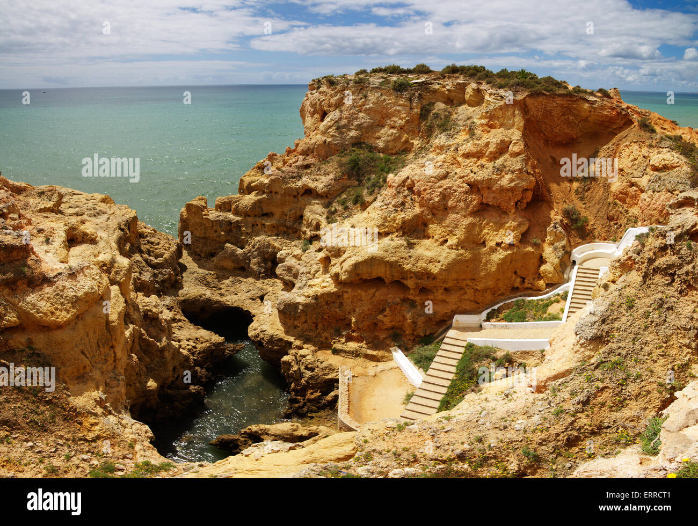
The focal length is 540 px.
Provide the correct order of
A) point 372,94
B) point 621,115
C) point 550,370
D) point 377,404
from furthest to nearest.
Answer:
point 372,94 → point 621,115 → point 377,404 → point 550,370

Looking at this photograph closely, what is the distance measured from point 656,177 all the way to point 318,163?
56.5 ft

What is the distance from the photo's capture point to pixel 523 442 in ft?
42.1

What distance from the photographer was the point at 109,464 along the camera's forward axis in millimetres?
14062

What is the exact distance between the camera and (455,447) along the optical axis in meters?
13.0

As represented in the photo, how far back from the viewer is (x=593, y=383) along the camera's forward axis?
1352cm

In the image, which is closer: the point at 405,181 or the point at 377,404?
the point at 377,404

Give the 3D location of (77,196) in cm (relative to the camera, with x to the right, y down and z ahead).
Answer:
(-1427, -349, 2822)

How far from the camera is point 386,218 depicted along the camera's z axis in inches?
958

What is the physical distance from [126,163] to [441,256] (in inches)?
2223

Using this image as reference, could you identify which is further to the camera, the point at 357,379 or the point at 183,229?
the point at 183,229

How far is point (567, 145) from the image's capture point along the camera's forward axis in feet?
85.4

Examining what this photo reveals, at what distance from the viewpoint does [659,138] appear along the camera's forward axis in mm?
23453

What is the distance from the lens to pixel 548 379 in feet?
47.5

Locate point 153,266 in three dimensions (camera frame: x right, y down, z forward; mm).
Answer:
(-10492, 187, 28766)

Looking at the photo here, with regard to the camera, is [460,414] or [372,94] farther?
[372,94]

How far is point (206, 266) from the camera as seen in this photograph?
108 feet

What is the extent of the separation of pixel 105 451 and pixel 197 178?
48.3 metres

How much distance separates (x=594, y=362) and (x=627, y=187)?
1272cm

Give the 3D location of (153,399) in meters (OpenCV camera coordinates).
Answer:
(-8.04, 5.59, 22.03)

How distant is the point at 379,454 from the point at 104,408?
8849mm

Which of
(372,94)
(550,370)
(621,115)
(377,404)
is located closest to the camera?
(550,370)

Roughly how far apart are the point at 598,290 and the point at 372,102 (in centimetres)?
1815
